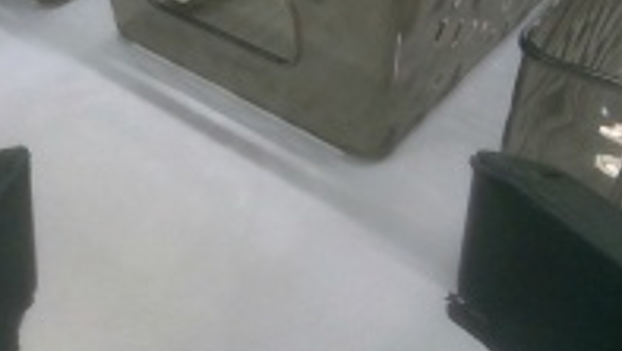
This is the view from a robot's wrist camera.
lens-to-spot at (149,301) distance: 221mm
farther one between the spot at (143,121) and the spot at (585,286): the spot at (143,121)
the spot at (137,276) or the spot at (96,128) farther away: the spot at (96,128)
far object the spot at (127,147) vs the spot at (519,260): the spot at (127,147)
